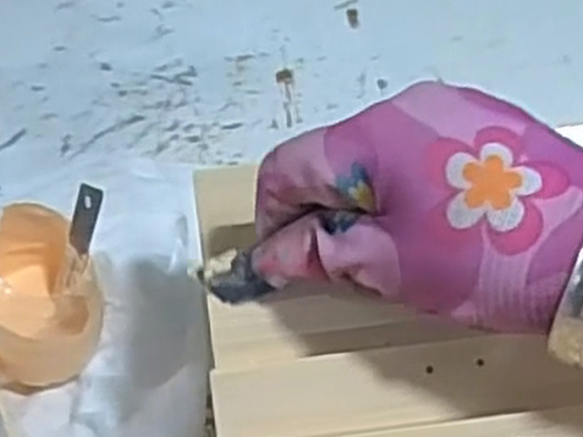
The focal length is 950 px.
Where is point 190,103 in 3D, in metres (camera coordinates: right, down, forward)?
(-0.059, -0.068, 0.556)

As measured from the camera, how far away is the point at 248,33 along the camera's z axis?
59.3 centimetres

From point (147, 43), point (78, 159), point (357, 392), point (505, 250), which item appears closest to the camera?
point (505, 250)

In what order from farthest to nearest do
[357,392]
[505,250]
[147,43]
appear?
[147,43] → [357,392] → [505,250]

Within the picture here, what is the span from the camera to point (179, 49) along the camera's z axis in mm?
584

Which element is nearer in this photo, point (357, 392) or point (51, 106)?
point (357, 392)

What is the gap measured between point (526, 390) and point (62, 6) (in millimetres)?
430

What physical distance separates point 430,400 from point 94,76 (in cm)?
34.4

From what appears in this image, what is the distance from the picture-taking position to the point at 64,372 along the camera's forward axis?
0.428 m

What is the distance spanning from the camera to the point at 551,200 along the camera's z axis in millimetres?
260

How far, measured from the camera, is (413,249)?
270 millimetres

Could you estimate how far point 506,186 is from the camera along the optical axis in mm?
262

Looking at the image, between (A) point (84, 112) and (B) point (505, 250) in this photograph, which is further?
(A) point (84, 112)

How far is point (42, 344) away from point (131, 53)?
0.238 metres

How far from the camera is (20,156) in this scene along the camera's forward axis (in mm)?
530

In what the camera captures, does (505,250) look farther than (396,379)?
No

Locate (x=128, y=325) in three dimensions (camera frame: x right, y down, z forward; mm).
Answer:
(-75, 49, 436)

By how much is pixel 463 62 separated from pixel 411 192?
12.93 inches

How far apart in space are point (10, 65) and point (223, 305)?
31.4cm

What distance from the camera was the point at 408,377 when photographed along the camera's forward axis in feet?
1.021

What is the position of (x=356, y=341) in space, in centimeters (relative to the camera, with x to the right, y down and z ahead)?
(2.2, 4.2, 32.9)

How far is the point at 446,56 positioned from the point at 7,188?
0.269m

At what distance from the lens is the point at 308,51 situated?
0.581 m
